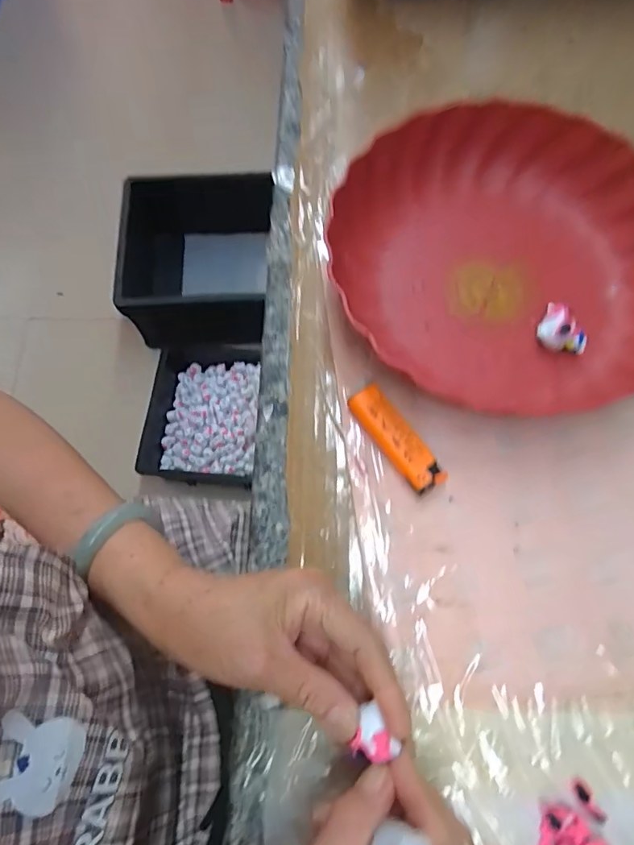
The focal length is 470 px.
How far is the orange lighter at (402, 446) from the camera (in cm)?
31.0
